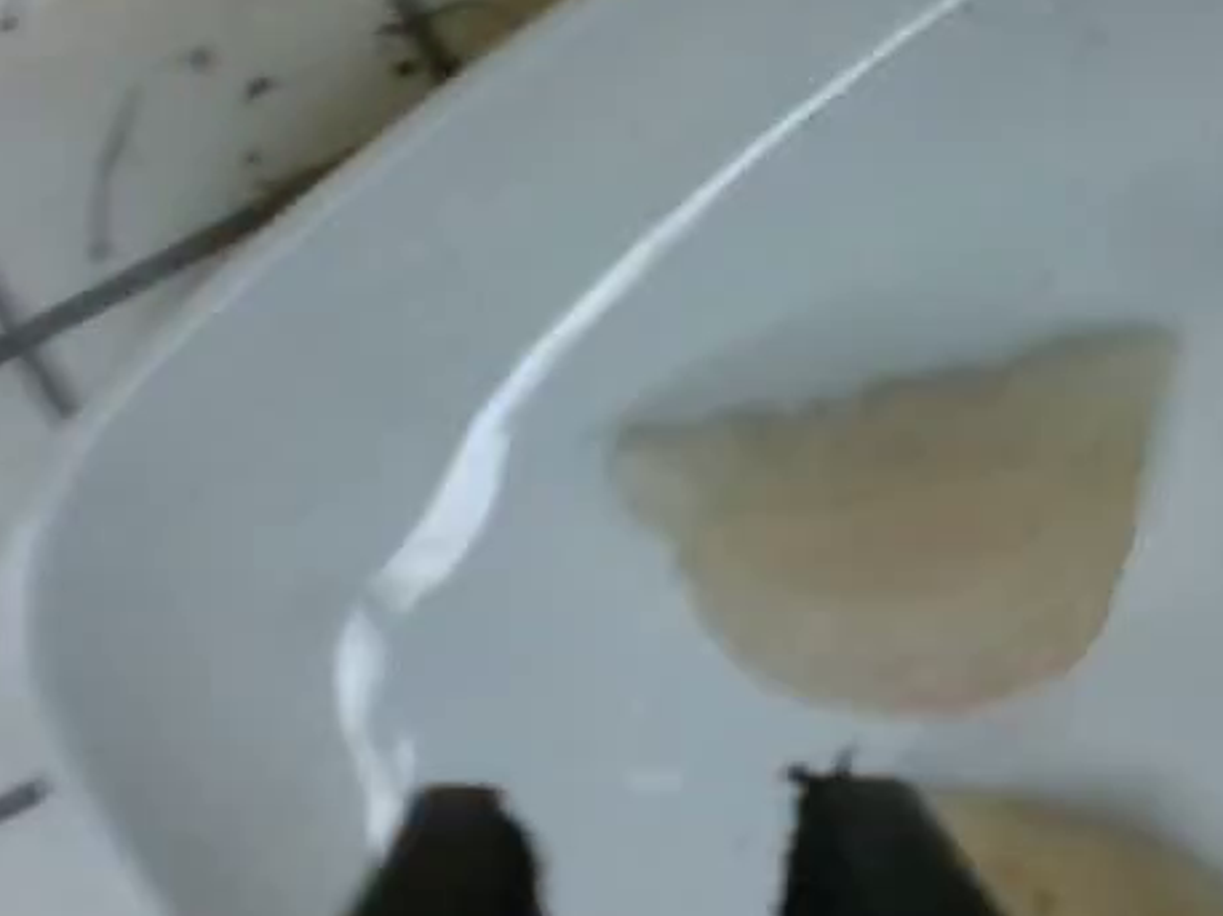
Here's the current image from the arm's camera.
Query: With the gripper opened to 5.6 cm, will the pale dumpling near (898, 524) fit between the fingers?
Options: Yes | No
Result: Yes
